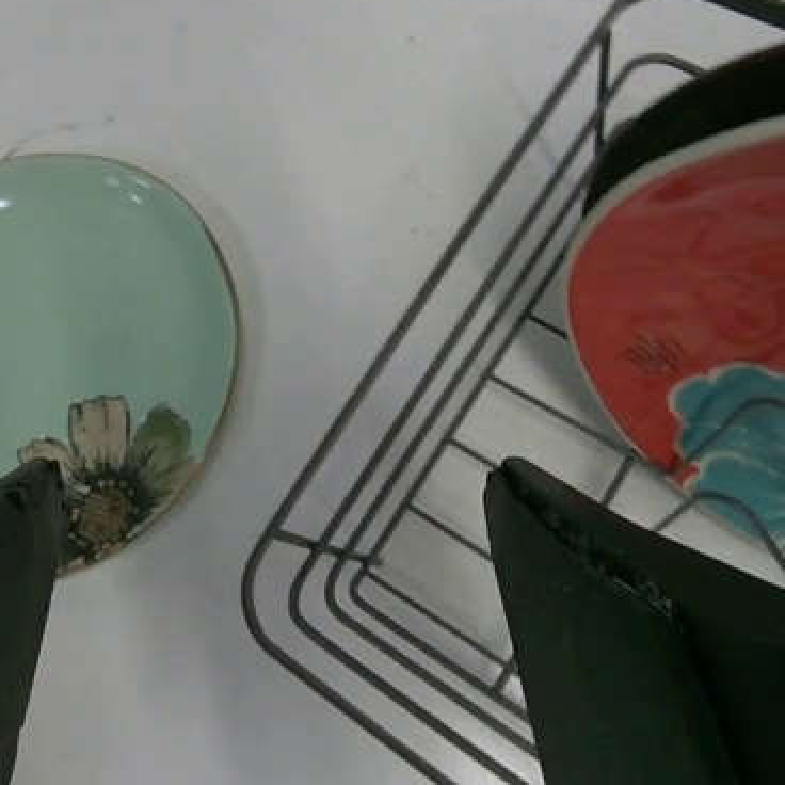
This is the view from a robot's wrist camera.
To land on the dish rack @ column 370, row 579, should the pale green plate @ column 43, row 310 move up or down on screen?
down

gripper close to the dish rack @ column 370, row 579: should it move right or left to line up?
right

Should the gripper move right or left so that it ends up closer to the pale green plate @ column 43, row 310?
left

